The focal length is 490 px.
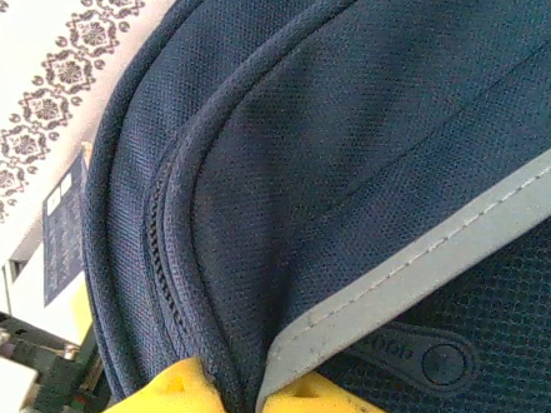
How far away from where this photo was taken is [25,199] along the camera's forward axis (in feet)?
2.281

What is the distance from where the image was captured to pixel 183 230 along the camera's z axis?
98mm

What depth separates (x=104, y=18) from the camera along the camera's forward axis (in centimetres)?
61.7

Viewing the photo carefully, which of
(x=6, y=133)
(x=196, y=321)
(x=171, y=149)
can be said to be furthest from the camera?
(x=6, y=133)

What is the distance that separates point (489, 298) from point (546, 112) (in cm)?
4.4

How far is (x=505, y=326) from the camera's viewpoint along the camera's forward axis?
117 mm

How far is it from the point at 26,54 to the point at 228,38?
0.578 m

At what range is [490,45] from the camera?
12.3 cm

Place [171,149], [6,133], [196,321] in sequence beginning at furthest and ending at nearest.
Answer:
[6,133], [171,149], [196,321]

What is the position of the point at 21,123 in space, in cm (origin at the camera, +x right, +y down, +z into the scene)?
(-33.9, -11.1, 63.5)

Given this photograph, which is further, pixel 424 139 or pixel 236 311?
pixel 424 139

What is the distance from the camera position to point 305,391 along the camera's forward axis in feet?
0.264

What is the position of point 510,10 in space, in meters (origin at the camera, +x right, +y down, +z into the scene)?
(0.058, -0.048, 0.124)

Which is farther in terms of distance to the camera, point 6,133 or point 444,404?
point 6,133

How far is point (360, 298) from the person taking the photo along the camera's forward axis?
9.4cm

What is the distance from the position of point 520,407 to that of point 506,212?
5.0cm

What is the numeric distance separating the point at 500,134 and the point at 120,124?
8.9 cm

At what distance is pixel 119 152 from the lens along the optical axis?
0.118 meters

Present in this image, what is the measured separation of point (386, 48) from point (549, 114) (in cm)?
3.8

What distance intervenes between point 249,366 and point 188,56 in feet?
0.245

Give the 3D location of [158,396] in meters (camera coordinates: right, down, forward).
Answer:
(-0.019, 0.030, 0.077)

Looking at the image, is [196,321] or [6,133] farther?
[6,133]

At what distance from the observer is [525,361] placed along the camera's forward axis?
116 mm
